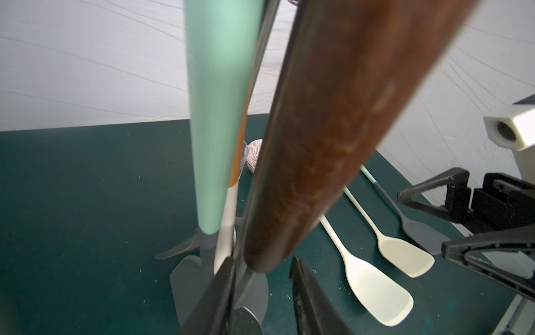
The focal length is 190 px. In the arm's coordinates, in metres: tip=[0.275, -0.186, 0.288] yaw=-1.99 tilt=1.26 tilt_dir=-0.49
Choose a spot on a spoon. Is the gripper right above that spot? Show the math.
Spoon: pixel (387, 300)
Where the gripper would land: (264, 267)
Offset right in the image ≈ 0.274 m
Offset up in the image ≈ 0.039 m (measured in the arm's xy plane; from this camera angle, the point appears below the landing spot)
Image right, in the arm's axes = (cos(yaw), sin(yaw)) = (cos(-1.99), sin(-1.99)) = (-0.407, -0.913)
Image up, in the arm's axes = (-sin(yaw), cos(yaw)) = (0.913, -0.407)
Move = offset right · image right + offset up · image up = 0.274 · (-0.407, -0.913) + 0.039 · (0.913, -0.407) = (-0.076, -0.266) m
New position = tip + move = (0.275, -0.186) + (-0.076, -0.266) = (0.199, -0.452) m
Distance to move = √((-0.076)² + (-0.266)²) = 0.277 m
Lined up (within 0.02 m)? 0.277 ≥ 0.02, so no
